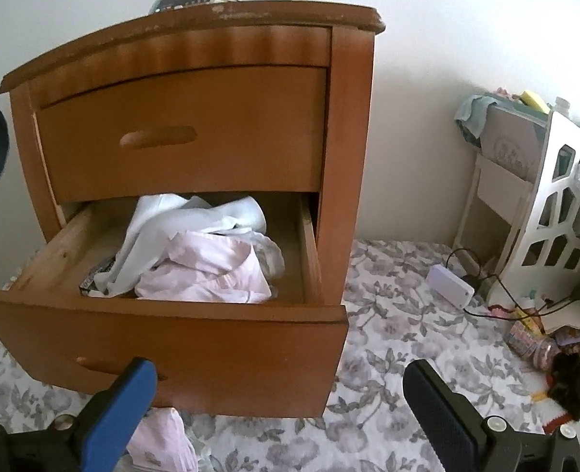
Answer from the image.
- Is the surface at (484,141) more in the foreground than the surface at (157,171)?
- No.
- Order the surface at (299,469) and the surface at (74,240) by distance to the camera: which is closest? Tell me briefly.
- Going with the surface at (299,469).
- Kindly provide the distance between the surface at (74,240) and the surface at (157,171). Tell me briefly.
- roughly 0.190 meters
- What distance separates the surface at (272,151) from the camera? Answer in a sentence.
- I'd estimate 0.326 meters.
